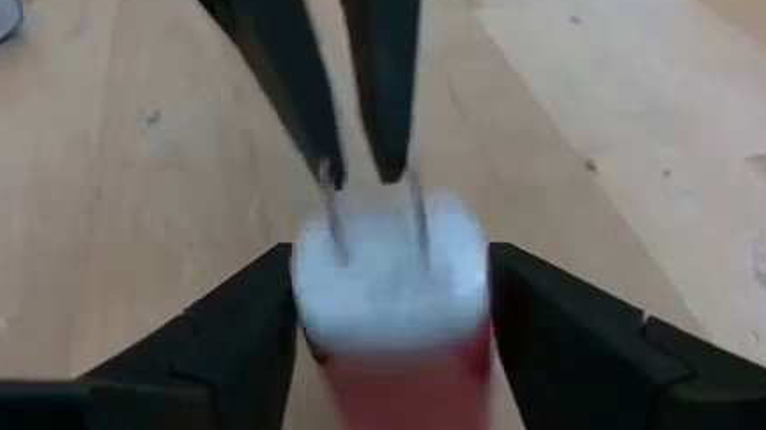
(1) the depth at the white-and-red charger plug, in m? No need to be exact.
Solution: 0.08
